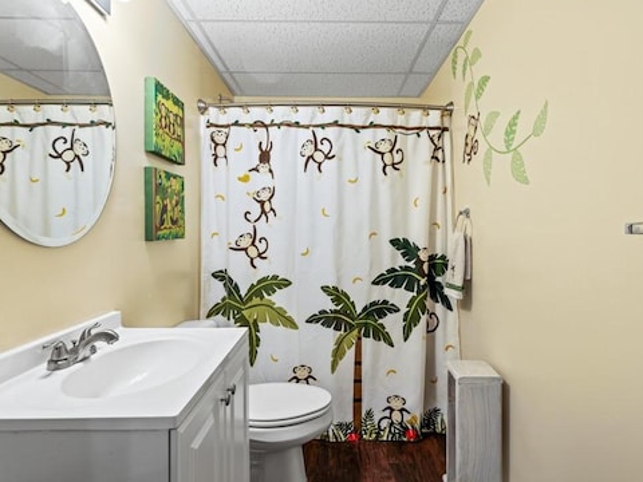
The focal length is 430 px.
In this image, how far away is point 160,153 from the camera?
1.87m

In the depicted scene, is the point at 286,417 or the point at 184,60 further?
the point at 184,60

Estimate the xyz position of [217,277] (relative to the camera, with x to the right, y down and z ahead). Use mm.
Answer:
(-575, 204, 2453)

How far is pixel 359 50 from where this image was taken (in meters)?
2.47

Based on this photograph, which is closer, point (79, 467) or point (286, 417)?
point (79, 467)

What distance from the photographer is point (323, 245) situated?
2419 mm

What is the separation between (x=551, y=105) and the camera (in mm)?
1360

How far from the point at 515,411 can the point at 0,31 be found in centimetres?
200

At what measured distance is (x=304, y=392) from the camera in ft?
6.84

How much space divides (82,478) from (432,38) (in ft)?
7.78

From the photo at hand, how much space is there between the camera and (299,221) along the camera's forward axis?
2429 millimetres

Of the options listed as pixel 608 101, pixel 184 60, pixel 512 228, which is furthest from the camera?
pixel 184 60

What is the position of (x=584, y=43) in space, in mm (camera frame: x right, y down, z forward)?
(738, -554, 1168)

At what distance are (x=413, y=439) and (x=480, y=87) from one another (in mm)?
1888

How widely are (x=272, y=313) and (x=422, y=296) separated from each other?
85 centimetres

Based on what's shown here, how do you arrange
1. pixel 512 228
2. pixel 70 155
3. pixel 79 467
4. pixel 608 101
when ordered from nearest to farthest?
pixel 79 467
pixel 608 101
pixel 70 155
pixel 512 228

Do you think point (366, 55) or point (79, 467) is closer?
point (79, 467)

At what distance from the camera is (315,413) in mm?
1891

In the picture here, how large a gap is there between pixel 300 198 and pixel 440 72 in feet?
4.07

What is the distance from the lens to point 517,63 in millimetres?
1589

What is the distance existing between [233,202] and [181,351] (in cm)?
120

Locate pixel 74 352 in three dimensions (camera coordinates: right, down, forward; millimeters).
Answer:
(-647, 293, 1176)

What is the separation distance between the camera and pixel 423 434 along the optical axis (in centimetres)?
246
